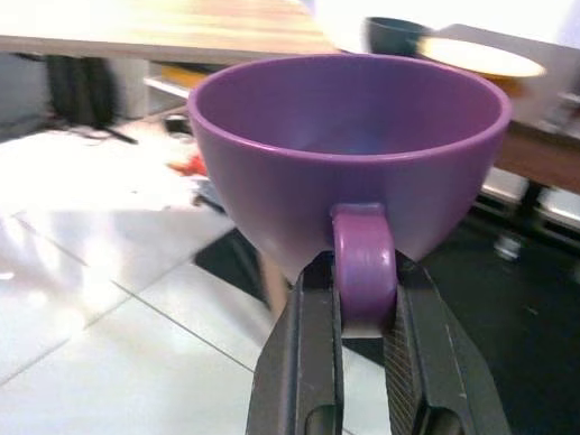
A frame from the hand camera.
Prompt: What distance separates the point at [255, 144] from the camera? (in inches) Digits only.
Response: 4.0

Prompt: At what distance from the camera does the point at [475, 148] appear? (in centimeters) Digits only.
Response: 10.4

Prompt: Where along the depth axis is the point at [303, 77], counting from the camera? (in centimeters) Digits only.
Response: 17.6

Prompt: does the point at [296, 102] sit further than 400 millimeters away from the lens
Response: No.

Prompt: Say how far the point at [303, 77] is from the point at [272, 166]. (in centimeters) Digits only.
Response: 8.6

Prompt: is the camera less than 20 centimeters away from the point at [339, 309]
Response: Yes.

